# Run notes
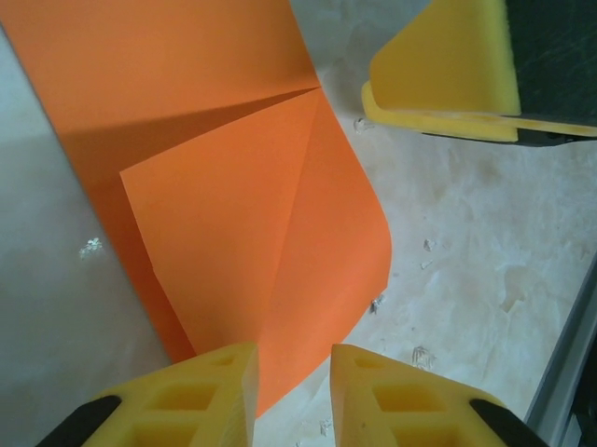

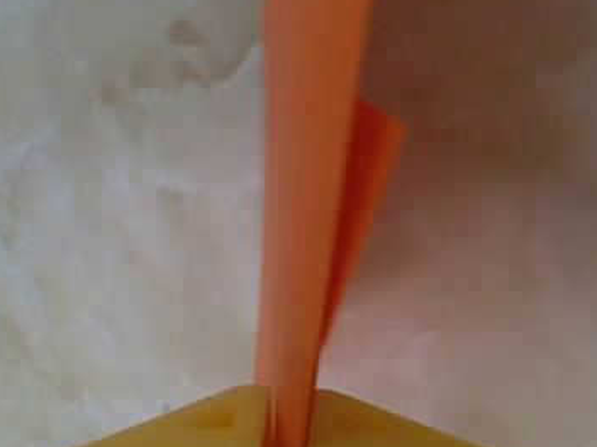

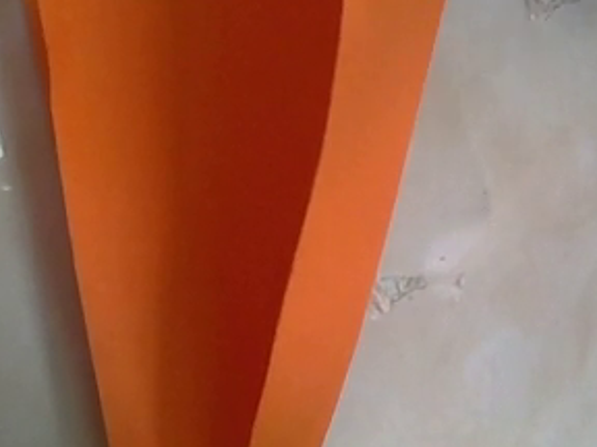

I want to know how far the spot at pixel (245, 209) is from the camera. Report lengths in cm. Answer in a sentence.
From the lens, the spot at pixel (245, 209) is about 8.5 centimetres away.
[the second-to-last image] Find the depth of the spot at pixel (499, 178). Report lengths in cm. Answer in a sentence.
The distance from the camera to the spot at pixel (499, 178) is 13.1 centimetres.
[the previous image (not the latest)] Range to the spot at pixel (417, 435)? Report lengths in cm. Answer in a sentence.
The spot at pixel (417, 435) appears at a camera distance of 7.7 centimetres.
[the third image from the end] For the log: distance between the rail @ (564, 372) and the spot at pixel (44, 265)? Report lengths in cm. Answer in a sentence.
The spot at pixel (44, 265) lies at a distance from the rail @ (564, 372) of about 34.2 centimetres.
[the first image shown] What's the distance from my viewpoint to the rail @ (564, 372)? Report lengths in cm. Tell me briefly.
The rail @ (564, 372) sits 27.6 centimetres from the camera.
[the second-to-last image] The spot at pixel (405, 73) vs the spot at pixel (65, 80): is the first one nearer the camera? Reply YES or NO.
YES
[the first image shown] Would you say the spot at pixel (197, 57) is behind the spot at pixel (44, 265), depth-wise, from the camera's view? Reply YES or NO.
YES
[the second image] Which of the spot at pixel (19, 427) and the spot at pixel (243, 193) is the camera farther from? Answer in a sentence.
Between the spot at pixel (19, 427) and the spot at pixel (243, 193), the one lying at greater depth is the spot at pixel (19, 427).
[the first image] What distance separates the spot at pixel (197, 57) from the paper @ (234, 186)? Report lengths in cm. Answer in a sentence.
Between the spot at pixel (197, 57) and the paper @ (234, 186), the distance is 4.4 centimetres.
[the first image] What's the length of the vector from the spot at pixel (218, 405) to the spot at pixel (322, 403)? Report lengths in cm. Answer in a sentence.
Going straight from the spot at pixel (218, 405) to the spot at pixel (322, 403) covers 8.8 centimetres.
